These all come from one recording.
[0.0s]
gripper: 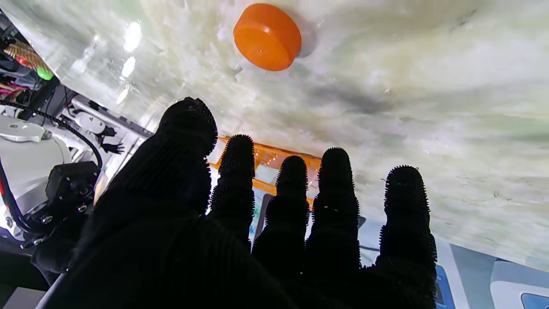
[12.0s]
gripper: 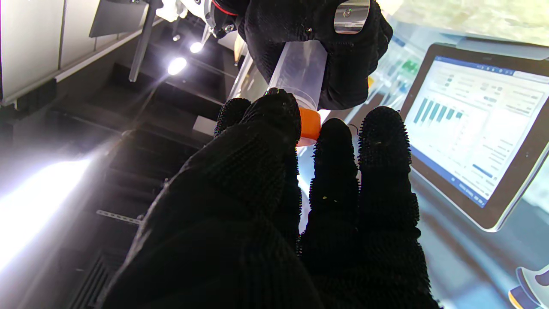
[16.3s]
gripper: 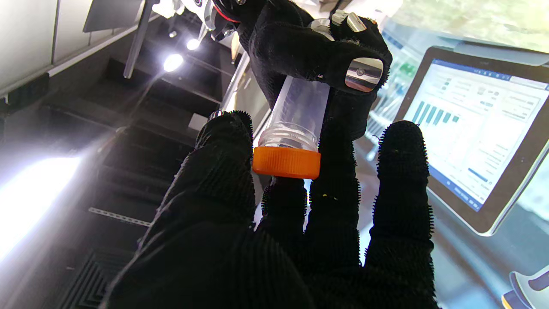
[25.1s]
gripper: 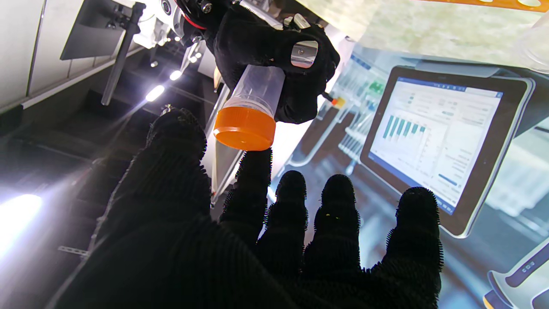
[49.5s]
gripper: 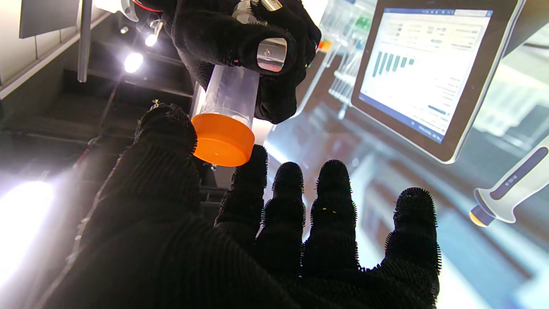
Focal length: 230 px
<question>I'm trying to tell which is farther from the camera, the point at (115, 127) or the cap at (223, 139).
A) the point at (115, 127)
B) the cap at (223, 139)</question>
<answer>A) the point at (115, 127)</answer>
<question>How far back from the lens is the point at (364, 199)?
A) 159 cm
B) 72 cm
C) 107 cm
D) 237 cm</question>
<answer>B) 72 cm</answer>
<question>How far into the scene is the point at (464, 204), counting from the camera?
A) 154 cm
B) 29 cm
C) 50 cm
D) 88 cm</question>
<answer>C) 50 cm</answer>
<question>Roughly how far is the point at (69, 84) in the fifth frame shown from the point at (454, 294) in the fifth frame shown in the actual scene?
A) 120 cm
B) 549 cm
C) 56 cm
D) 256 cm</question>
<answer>B) 549 cm</answer>
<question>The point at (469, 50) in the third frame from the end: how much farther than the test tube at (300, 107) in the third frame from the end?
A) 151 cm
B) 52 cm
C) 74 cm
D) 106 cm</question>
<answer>B) 52 cm</answer>
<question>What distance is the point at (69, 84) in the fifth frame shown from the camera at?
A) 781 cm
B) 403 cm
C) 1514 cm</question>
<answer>B) 403 cm</answer>
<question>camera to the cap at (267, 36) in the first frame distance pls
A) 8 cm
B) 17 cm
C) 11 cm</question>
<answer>C) 11 cm</answer>
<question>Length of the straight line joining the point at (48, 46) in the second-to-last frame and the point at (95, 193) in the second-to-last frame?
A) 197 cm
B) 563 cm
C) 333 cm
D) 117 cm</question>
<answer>A) 197 cm</answer>
